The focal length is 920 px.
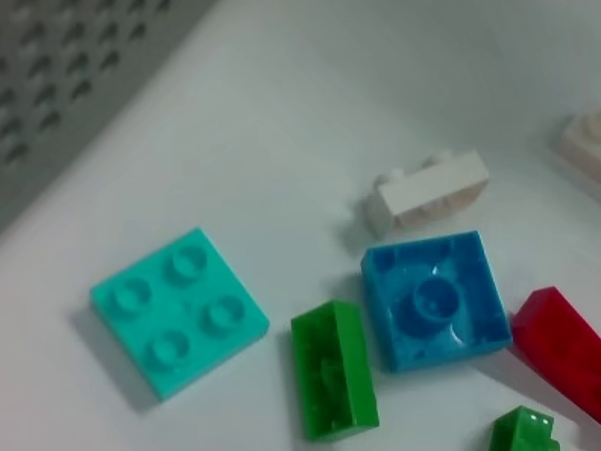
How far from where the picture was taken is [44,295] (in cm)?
22.9

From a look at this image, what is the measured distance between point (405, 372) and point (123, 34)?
10.7 centimetres

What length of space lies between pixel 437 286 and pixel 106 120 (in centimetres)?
9.4

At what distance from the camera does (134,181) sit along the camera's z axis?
9.66 inches

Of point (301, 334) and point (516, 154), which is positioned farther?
point (516, 154)

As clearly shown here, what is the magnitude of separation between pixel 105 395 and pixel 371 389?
2.48 inches

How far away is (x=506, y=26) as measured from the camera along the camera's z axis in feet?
0.942

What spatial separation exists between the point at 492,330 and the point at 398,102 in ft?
0.246

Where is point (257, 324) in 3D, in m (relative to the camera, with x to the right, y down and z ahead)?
(-0.011, 0.024, 0.226)

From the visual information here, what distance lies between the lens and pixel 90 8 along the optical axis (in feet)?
0.629

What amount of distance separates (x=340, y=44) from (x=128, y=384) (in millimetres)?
117

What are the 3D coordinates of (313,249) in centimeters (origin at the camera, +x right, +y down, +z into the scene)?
(0.3, 0.6, 24.6)

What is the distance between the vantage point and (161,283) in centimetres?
22.6

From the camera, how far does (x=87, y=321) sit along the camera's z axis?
0.228 meters

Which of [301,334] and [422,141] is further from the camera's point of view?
[422,141]

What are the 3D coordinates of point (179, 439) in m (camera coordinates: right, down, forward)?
(-0.029, 0.051, 0.220)

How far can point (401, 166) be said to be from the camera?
261 millimetres

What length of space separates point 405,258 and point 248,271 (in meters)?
0.041

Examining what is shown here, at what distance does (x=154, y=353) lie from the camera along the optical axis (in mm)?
218

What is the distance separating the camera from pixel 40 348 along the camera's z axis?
0.733 ft
